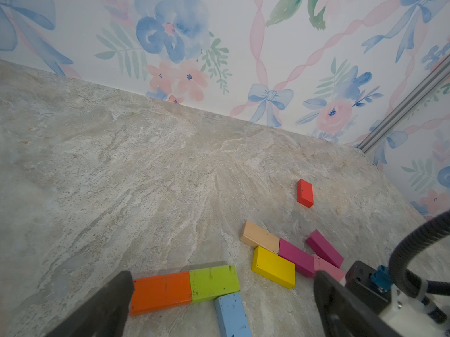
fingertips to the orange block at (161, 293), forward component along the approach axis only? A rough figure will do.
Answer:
Approximately 6 cm.
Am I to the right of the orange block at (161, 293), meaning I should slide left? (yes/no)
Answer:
Yes.
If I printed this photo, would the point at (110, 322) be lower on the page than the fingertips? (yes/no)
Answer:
Yes.
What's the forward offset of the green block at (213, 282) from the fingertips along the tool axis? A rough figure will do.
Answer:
Approximately 8 cm.
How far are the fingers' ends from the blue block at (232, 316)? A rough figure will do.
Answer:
Approximately 15 cm.
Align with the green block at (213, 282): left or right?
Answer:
Left.
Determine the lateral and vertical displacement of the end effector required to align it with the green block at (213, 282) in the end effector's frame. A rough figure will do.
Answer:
Left 1 cm / down 12 cm.
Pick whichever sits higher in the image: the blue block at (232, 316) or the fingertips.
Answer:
The fingertips.
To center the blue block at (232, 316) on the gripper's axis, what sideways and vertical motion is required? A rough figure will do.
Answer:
Right 1 cm / down 14 cm.
